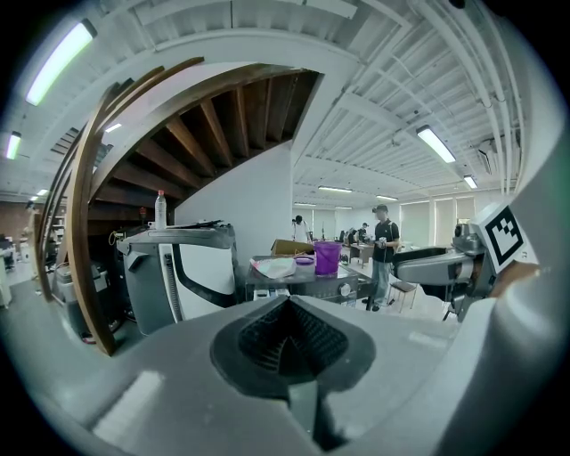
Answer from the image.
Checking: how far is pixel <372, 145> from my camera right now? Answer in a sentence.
It's 1.9 m away.
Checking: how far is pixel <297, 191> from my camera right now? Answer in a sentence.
It's 4.5 m away.
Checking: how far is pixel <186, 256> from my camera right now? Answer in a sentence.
It's 0.6 m away.
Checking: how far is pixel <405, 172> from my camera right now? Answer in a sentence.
It's 2.6 m away.
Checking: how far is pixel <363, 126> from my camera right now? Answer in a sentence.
It's 1.5 m away.
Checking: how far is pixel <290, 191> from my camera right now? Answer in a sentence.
It's 2.1 m away.
